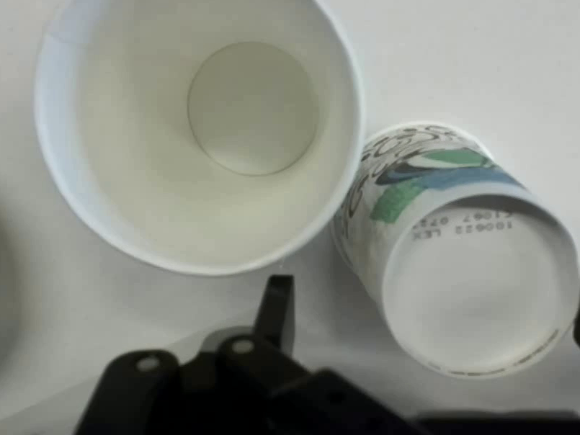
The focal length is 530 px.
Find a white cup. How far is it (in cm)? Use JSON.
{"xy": [200, 86], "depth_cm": 24.8}
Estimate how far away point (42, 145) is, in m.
0.144
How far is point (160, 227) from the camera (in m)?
0.166
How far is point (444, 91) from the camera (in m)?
0.253
